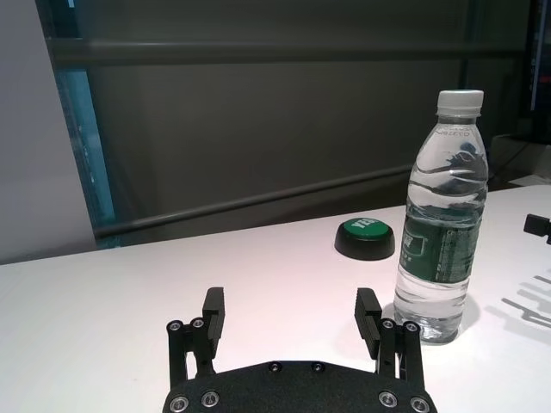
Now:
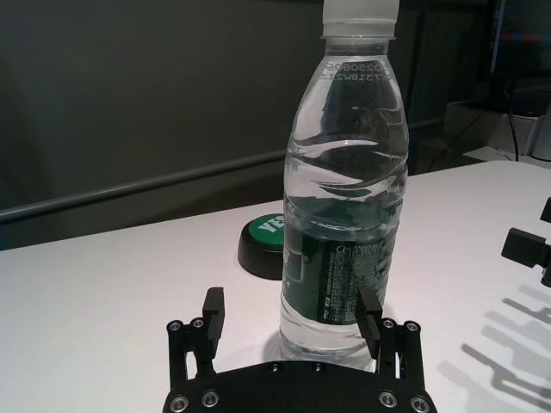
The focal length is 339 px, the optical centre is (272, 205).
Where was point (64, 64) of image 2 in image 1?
[246, 113]
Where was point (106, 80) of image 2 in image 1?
[272, 123]
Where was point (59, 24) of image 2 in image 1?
[247, 84]
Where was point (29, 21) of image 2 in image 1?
[229, 84]
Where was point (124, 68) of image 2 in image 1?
[286, 114]
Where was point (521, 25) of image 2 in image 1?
out of view
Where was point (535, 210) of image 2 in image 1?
out of view
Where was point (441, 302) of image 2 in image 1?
out of view
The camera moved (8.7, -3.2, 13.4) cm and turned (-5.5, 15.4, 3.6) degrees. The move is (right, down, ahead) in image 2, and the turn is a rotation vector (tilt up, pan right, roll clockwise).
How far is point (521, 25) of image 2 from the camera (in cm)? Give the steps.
In image 1: out of view, so can't triangulate
Estimated depth ≈ 85.6 cm
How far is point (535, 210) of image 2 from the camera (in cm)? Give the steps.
In image 1: out of view, so can't triangulate
Estimated depth ≈ 48.8 cm
